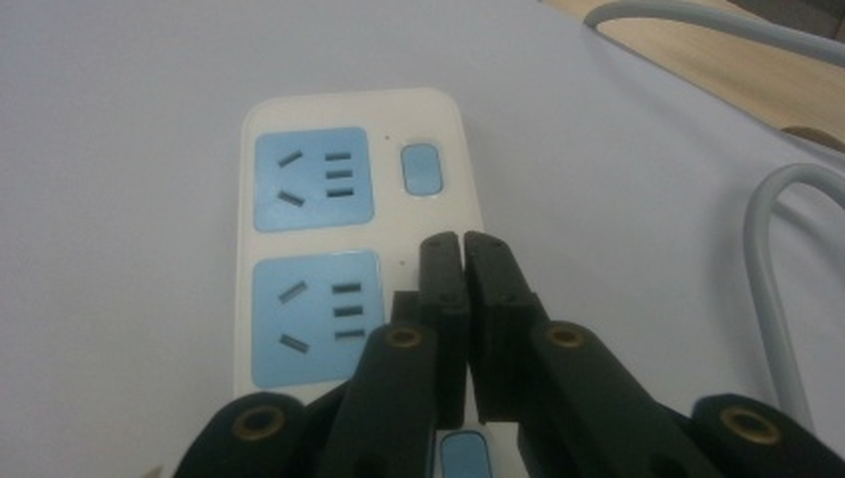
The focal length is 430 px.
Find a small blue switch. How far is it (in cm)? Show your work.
Location: (421, 156)
Edges: (403, 172), (438, 167)
Size in the image = sqrt((438 - 403)**2 + (172 - 167)**2) = 35 px
Real size ~ 1.1 cm
Distance = focal length * real size / size in the image = 430 * 1.1 / 35 = 13.5 cm
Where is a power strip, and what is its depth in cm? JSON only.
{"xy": [355, 170], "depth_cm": 13.2}
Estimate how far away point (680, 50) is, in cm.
21.4
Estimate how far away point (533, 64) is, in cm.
19.2
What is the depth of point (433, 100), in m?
0.14
